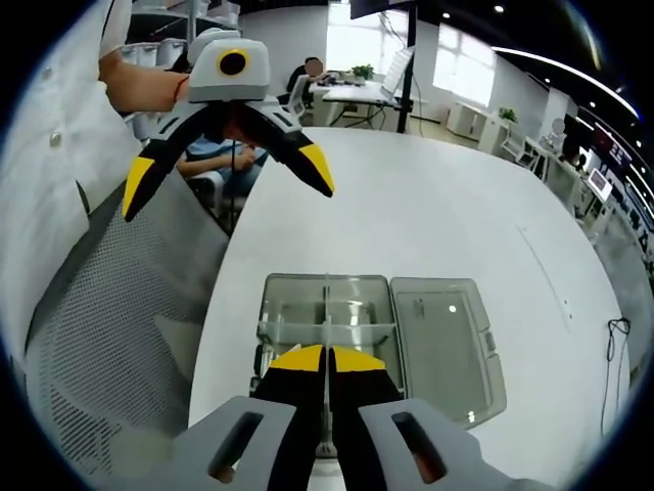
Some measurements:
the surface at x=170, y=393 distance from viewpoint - 0.138 m
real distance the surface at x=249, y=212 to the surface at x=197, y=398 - 0.276 m
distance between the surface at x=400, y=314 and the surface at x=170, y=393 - 0.247 m
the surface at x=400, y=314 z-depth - 0.190 m
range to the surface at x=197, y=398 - 0.147 m
